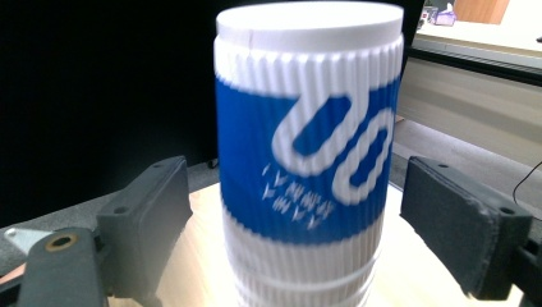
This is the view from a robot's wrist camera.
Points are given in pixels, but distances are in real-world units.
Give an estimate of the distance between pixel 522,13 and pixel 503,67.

2.73 m.

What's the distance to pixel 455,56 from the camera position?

1.08 m.

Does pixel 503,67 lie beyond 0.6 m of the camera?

Yep.

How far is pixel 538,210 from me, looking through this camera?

1.29 m.

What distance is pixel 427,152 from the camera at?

1.70 m.

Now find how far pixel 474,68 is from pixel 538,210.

0.80 m.

